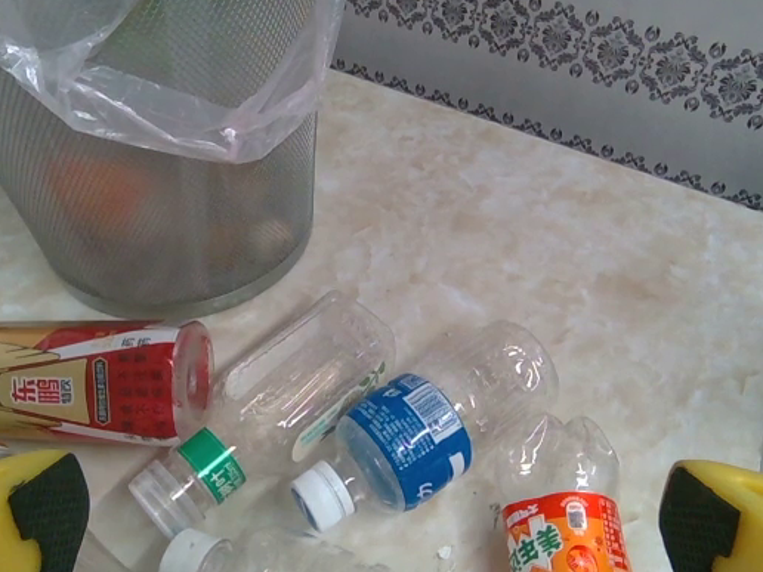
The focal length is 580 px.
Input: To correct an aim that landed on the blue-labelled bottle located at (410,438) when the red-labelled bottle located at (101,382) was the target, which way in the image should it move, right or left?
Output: left
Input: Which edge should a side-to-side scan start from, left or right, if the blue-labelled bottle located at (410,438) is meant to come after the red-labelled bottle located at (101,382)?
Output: left
